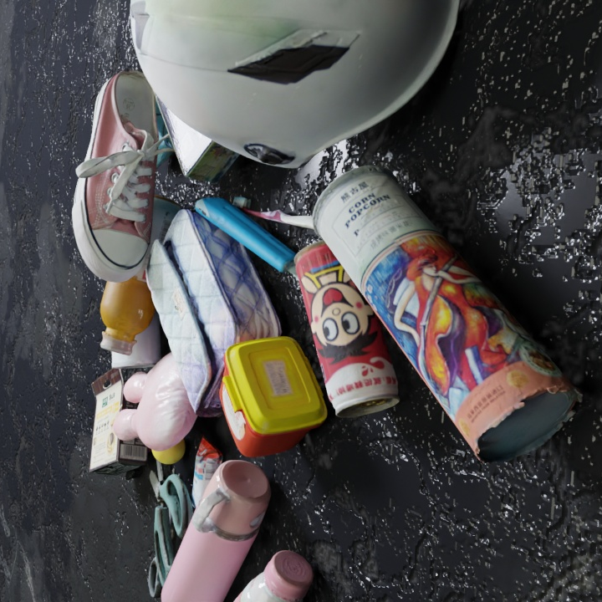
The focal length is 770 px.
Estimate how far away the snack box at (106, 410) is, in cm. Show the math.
Edge pixels: (117, 368), (116, 474)
True span across the view ≈ 14.1 cm
Apparent span = √((117 − 116)² + (474 − 368)²) = 106 px
Distance = focal length × true span / apparent span = 770 × 14.1 / 106 = 102.4 cm
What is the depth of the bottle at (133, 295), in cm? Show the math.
Edge pixels: (156, 195), (119, 354)
True span across the view ≈ 19.2 cm
Apparent span = √((156 − 119)² + (354 − 195)²) = 163 px
Distance = focal length × true span / apparent span = 770 × 19.2 / 163 = 90.7 cm
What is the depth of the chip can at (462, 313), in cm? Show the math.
Edge pixels: (332, 181), (544, 442)
True span across the view ≈ 22.2 cm
Apparent span = √((544 − 332)² + (442 − 181)²) = 336 px
Distance = focal length × true span / apparent span = 770 × 22.2 / 336 = 50.9 cm
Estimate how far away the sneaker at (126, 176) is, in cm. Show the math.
Edge pixels: (138, 72), (99, 278)
True span across the view ≈ 22.6 cm
Apparent span = √((138 − 99)² + (278 − 72)²) = 210 px
Distance = focal length × true span / apparent span = 770 × 22.6 / 210 = 82.9 cm
